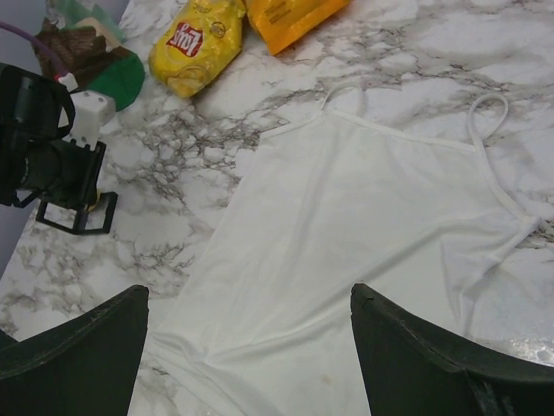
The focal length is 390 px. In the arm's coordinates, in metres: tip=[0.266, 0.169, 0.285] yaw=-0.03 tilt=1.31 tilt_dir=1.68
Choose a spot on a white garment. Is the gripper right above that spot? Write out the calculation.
White garment: at (344, 200)
Where the gripper would land: (388, 361)
Error right in the image ≈ -0.024 m
Error up in the image ≈ 0.176 m
Image right, in the arm's axes = (cos(yaw), sin(yaw)) = (cos(-0.03), sin(-0.03)) = (1.000, -0.030)
Image up, in the arm's axes = (-sin(yaw), cos(yaw)) = (0.030, 1.000)
Move = error right · image right + error up · image up = -0.024 · (1.000, -0.030) + 0.176 · (0.030, 1.000) = (-0.019, 0.177) m
Goal = tip + move = (0.266, 0.169) + (-0.019, 0.177) = (0.247, 0.346) m
Length of the move = √((-0.019)² + 0.177²) = 0.178 m
Lined up (within 0.02 m)? 0.178 ≥ 0.02, so no
